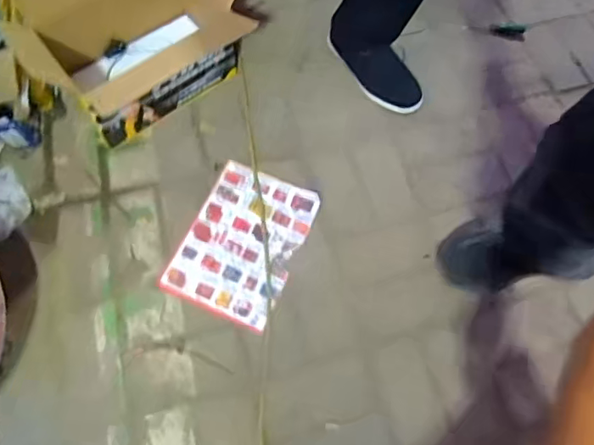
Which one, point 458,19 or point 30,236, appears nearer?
point 30,236

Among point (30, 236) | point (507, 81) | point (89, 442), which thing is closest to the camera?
point (89, 442)

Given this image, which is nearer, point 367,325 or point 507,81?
point 367,325

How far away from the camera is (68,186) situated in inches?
40.78

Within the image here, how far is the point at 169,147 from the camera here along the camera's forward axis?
1.048m

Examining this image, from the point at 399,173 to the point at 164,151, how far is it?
0.470 meters

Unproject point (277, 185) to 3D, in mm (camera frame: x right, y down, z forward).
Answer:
(-36, -78, 1043)

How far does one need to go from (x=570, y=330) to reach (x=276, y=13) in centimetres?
88.8

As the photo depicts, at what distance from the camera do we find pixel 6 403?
2.937 feet

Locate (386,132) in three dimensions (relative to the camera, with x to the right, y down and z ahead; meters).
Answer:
(0.188, -0.192, 1.102)

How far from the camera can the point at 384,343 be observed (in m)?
0.958

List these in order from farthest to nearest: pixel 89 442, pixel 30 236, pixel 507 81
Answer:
pixel 507 81 > pixel 30 236 > pixel 89 442

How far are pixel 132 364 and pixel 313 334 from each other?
304mm

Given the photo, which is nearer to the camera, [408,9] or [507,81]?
[408,9]

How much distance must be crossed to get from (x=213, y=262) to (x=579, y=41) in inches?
39.18

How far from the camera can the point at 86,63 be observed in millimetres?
1073

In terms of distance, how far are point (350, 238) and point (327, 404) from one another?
28.2cm

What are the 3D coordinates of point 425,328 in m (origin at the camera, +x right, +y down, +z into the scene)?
(0.225, 0.178, 0.968)

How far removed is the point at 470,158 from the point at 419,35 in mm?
322

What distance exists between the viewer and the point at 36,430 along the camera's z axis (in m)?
0.891

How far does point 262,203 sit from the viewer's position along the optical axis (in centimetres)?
103.7

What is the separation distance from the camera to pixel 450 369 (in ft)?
3.129

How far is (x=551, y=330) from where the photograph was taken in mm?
971
